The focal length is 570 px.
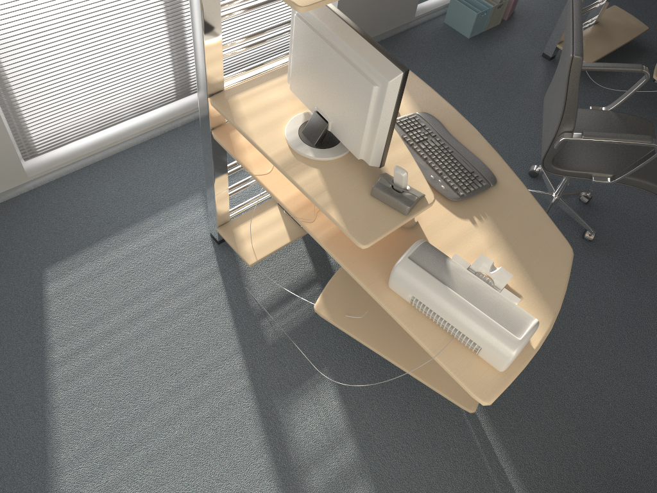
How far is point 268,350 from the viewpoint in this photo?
245cm

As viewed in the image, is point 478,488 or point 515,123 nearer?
point 478,488

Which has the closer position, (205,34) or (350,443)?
(205,34)

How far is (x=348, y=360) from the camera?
2462 millimetres

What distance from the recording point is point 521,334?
5.25 feet

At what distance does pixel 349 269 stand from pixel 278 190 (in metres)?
0.41

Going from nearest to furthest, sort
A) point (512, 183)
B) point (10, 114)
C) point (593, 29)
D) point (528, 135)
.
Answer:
point (512, 183) → point (10, 114) → point (528, 135) → point (593, 29)

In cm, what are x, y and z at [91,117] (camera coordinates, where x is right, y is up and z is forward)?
(-121, 66, 290)

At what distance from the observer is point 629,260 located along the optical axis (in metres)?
2.99

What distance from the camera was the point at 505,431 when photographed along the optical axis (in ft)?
7.70

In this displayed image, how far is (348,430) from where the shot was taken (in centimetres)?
228

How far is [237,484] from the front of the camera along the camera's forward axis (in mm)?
2108

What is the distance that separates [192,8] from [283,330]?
1350mm

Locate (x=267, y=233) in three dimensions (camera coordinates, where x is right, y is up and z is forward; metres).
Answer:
(-0.28, 0.06, 2.66)

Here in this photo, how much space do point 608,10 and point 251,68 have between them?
342cm

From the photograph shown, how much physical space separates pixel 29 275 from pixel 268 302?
107cm

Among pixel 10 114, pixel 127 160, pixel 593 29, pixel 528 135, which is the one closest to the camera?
pixel 10 114

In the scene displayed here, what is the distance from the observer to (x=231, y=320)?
8.27 feet

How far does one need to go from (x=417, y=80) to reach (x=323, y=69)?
0.84 m

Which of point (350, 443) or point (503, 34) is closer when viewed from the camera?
point (350, 443)

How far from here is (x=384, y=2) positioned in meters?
3.77

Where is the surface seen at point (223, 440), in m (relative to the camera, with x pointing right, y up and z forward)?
(-0.41, -0.75, 2.20)

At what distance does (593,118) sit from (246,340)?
2.01 meters
